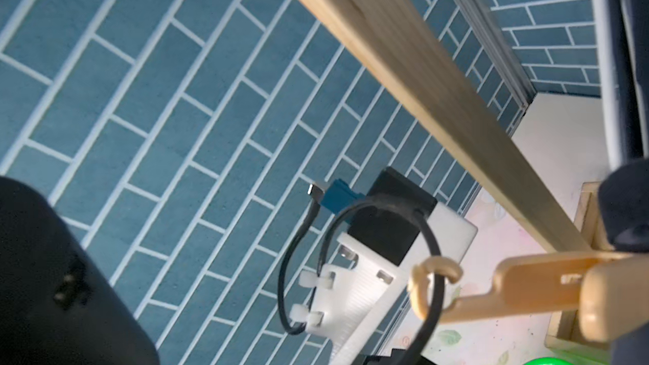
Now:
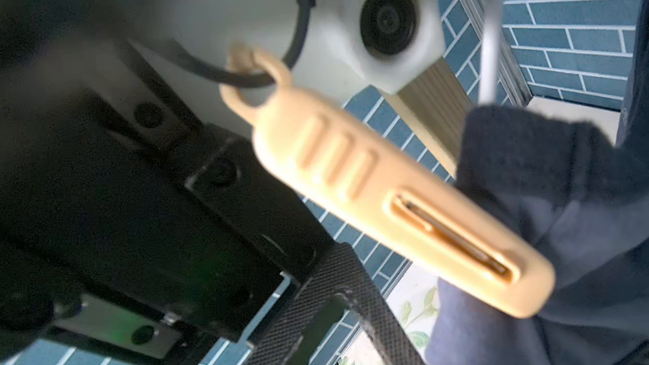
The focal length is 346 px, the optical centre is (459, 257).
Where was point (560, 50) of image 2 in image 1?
[561, 47]
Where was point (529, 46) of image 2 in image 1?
[530, 46]
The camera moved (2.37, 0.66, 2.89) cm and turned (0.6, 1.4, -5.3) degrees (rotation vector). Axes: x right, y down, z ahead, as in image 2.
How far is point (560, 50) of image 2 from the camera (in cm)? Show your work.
Match in image 1: (561, 47)
Lens distortion: small, but non-square pixels can throw off triangulation
Depth by eye ≈ 58.2 cm
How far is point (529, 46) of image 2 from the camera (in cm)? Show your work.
Match in image 1: (530, 46)
Lens distortion: small, but non-square pixels can throw off triangulation
Depth by eye ≈ 62.5 cm
